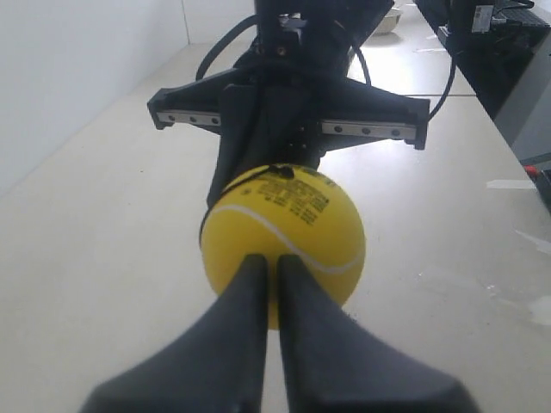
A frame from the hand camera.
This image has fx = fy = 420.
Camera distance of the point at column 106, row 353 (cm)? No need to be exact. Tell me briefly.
36 cm or so.

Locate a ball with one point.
column 285, row 231

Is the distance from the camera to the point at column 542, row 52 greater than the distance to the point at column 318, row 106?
Yes.

